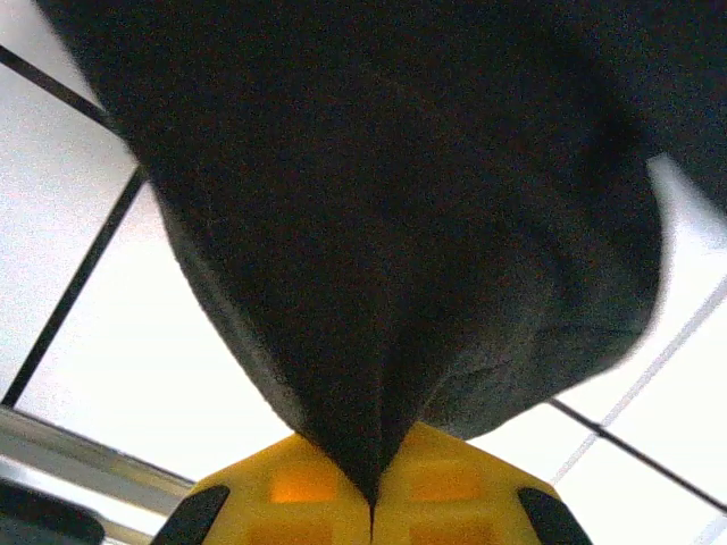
Of the point at (617, 293) and the point at (140, 41), the more distant from the viewpoint is the point at (617, 293).
The image puts the point at (603, 176) at a depth of 153 millimetres.
The point at (454, 102) and the point at (39, 143) sit about 121 millimetres from each other.
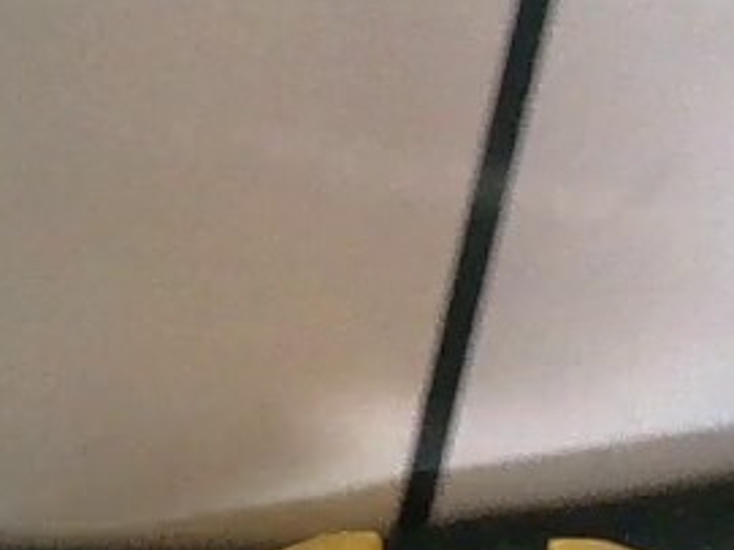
The image puts the point at (220, 505) at a depth of 107 millimetres.
The point at (450, 358) and the point at (491, 521) sit about 20 millimetres from each other.
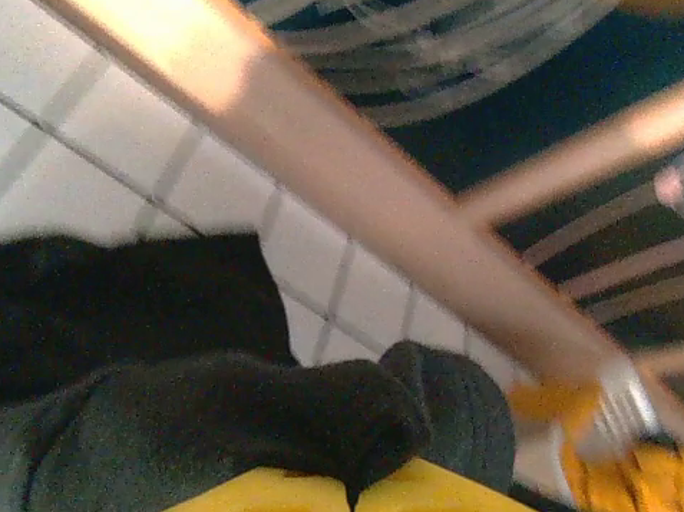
The image puts the point at (222, 314) at a depth of 476 millimetres.
The point at (50, 82) and the point at (195, 25) sit about 125 millimetres from each other.
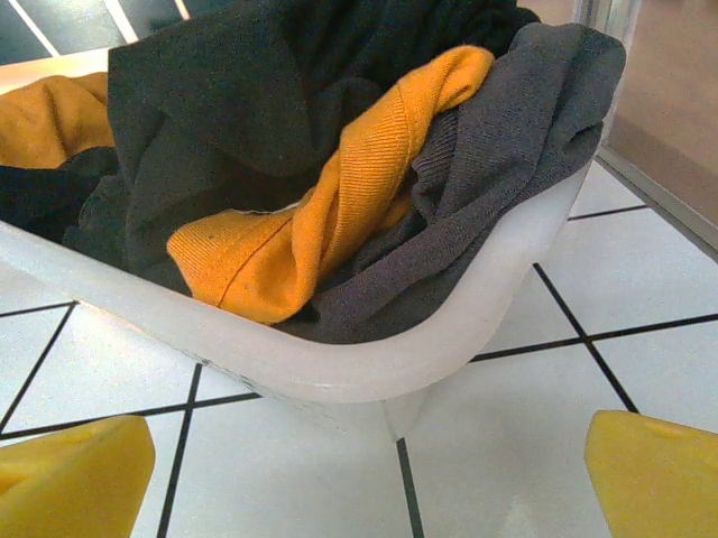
The image puts the point at (416, 386) at a depth of 95 millimetres.
The point at (194, 129) and the point at (416, 386) sit about 93 millimetres from each other.
